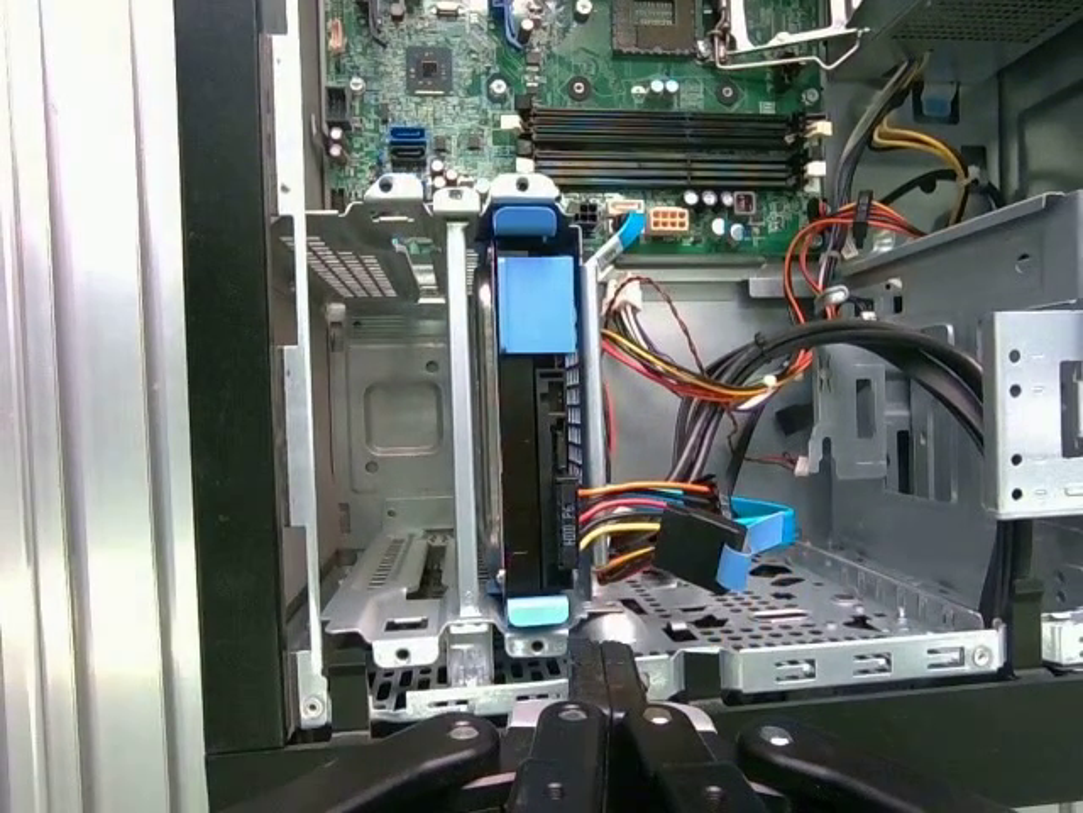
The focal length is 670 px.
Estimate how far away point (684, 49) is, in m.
0.332
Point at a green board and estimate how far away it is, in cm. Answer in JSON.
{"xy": [464, 117], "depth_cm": 32.2}
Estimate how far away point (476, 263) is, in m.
0.192
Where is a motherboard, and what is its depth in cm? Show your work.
Location: (599, 94)
Edges: (327, 121), (806, 128)
Apparent size = √((806 - 327)² + (128 - 121)²) = 479 px
True size ≈ 22.9 cm
Depth = focal length × true size / apparent size = 670 × 22.9 / 479 = 32.0 cm
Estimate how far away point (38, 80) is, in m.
0.315
